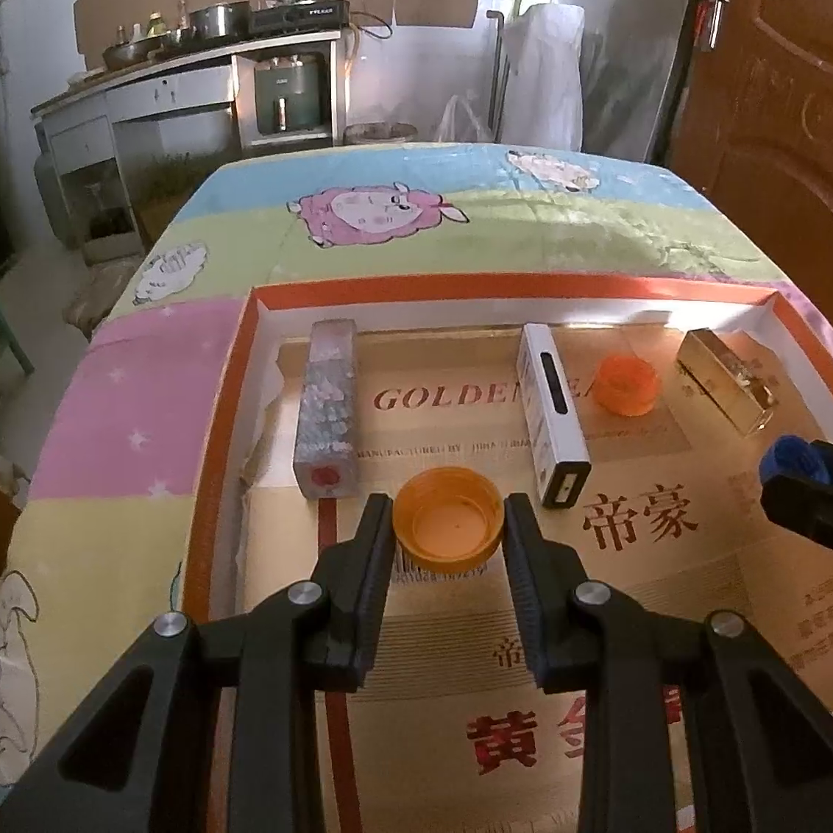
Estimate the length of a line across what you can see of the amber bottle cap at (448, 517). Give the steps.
True size ≈ 3.0 cm
Edges: (448, 466), (448, 575)
Size in the image = 575 - 466 = 109 px
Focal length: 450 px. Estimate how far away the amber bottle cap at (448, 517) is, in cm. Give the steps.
Depth = focal length * true size / size in the image = 450 * 3.0 / 109 = 12.4 cm
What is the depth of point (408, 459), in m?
0.165
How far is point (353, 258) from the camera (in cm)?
26.5
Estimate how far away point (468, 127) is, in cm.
106.0
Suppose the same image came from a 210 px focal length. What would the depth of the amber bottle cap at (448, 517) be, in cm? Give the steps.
Depth = focal length * true size / size in the image = 210 * 3.0 / 109 = 5.8 cm
